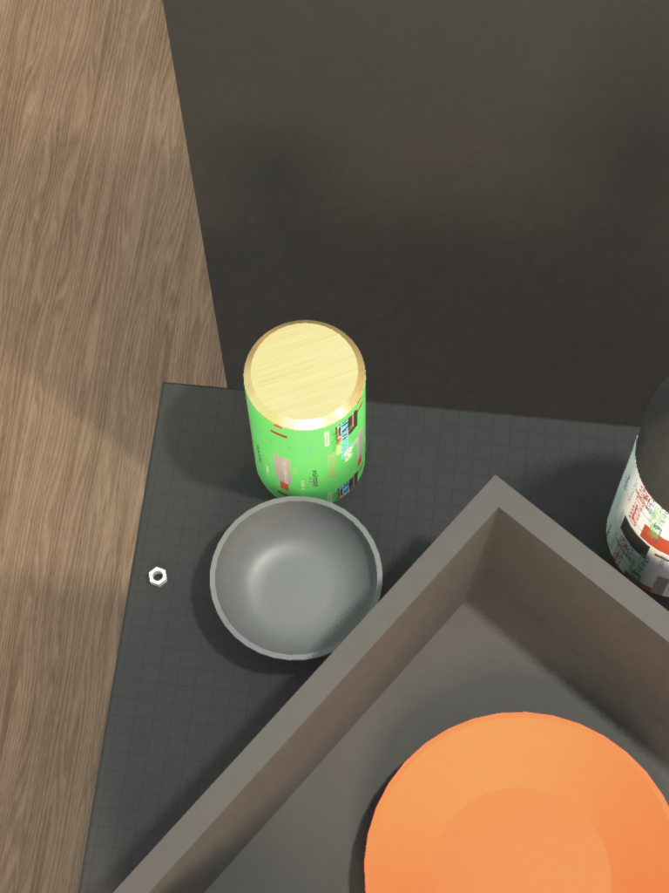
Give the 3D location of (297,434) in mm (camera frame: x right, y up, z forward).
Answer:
(-20, 6, 918)

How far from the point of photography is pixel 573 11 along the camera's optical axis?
95.8cm

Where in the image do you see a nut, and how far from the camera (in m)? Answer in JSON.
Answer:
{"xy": [154, 573], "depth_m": 1.002}

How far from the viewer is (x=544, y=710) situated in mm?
965

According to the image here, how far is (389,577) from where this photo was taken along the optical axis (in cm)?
100.2

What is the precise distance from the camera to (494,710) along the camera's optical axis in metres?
0.96

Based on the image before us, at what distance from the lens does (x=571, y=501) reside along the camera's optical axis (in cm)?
102.0

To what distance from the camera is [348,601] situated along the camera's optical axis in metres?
0.99

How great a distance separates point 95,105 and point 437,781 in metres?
1.36

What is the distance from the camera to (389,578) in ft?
3.29

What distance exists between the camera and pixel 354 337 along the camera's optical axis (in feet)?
4.45

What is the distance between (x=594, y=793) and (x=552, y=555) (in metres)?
0.15

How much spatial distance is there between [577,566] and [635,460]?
6.2 cm

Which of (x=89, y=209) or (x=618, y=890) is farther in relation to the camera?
(x=89, y=209)

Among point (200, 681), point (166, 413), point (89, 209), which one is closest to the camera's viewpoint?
point (200, 681)

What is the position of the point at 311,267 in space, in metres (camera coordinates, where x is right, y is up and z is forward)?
(-0.017, 0.132, 1.259)

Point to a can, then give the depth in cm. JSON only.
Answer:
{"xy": [307, 410], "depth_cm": 91.2}

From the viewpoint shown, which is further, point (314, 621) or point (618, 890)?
point (314, 621)

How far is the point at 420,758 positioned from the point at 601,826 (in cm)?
10.6
